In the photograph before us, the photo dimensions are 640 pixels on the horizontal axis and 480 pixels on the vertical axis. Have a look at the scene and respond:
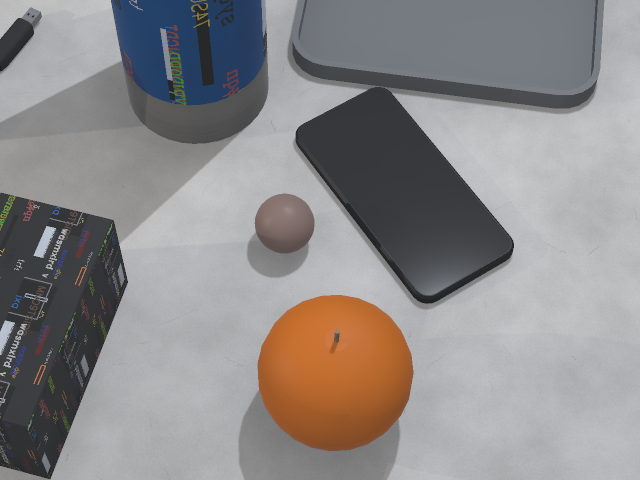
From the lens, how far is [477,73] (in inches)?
34.21

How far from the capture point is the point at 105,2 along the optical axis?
2.951 ft

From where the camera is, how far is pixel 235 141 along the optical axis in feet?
2.77

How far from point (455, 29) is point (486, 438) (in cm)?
28.0

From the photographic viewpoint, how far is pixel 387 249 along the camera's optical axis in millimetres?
798

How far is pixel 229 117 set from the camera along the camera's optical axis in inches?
32.66

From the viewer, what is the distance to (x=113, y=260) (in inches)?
29.62

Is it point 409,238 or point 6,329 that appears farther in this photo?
point 409,238

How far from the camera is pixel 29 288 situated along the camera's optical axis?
2.336 feet

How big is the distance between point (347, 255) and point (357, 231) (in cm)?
1.7

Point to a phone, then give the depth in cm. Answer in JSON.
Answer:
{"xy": [404, 194], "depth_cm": 81.7}

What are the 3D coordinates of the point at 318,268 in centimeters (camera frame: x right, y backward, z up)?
(-0.1, -80.0, -1.7)

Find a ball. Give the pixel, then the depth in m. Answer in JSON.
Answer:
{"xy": [284, 223], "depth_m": 0.778}

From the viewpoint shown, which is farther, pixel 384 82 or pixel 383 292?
pixel 384 82

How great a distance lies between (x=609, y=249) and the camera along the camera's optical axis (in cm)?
80.8

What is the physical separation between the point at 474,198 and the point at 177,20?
0.21 meters

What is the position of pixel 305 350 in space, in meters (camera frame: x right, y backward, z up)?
(-0.007, -0.692, -0.055)

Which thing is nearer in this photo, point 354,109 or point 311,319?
point 311,319

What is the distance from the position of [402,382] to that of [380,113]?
8.16 inches
